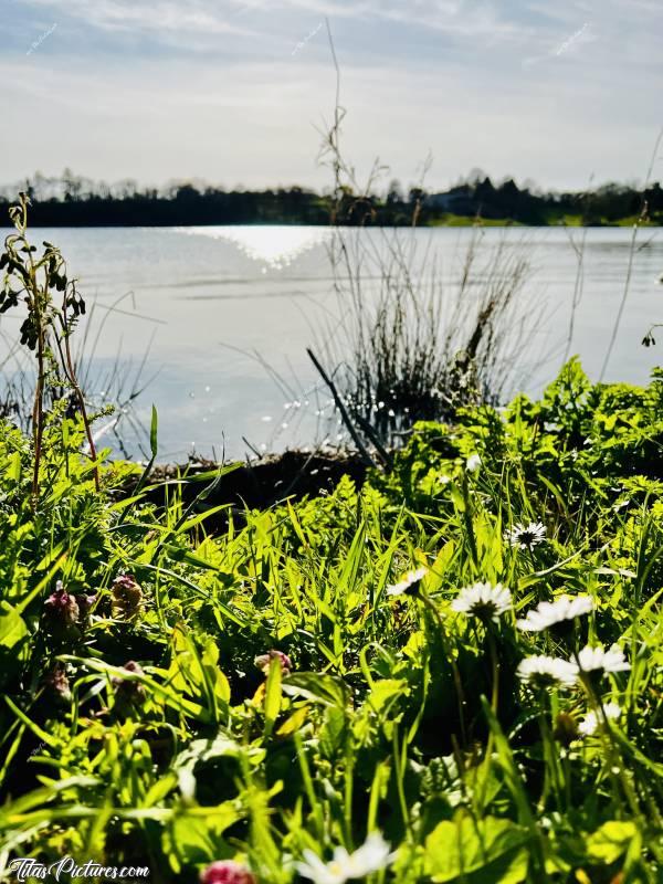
Need to know how long the white daisy near (556, 612) is before moving on.
A. 4.1 centimetres B. 2.3 centimetres
B.
What distance is the white daisy near (556, 612) from the camera at?
A. 37.2 centimetres B. 79.9 centimetres
A.
